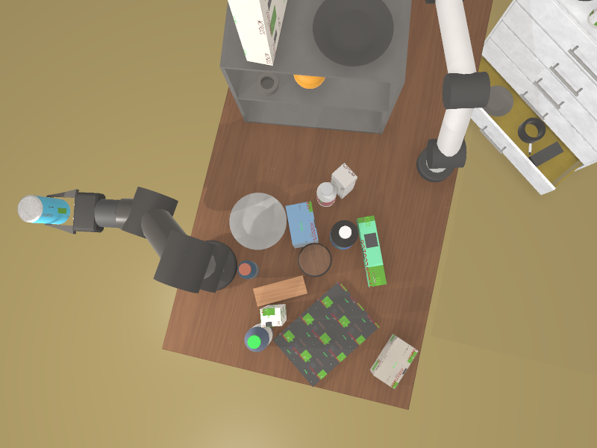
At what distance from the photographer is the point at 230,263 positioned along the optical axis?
1356 millimetres

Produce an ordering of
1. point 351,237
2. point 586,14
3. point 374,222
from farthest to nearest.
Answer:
1. point 586,14
2. point 374,222
3. point 351,237

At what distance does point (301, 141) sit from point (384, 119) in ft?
0.801

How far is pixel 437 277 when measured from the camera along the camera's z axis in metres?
2.302

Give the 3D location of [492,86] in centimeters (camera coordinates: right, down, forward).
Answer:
(87.6, -62.1, 235.2)

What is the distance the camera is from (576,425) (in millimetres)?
2215

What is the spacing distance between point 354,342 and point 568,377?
1395mm

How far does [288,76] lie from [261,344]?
63.7 cm

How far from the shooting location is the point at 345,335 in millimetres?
1349

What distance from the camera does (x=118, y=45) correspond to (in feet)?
8.109

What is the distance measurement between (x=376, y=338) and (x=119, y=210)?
2.355ft

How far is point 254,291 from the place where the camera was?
4.437 ft

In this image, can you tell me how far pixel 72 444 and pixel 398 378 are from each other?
66.89 inches

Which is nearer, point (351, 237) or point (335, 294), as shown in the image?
point (351, 237)

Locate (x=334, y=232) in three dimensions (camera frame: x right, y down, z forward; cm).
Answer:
(8.9, 2.1, 127.9)

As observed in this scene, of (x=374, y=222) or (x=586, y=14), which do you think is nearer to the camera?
(x=374, y=222)

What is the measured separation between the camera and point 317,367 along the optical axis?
134.2cm

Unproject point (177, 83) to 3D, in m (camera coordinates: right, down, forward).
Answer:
(-0.567, -0.658, 2.441)

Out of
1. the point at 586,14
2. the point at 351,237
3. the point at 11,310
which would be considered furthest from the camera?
the point at 11,310

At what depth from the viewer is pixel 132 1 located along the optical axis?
2.493 metres

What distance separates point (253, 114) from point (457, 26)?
57.4cm

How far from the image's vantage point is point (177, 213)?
7.790 ft
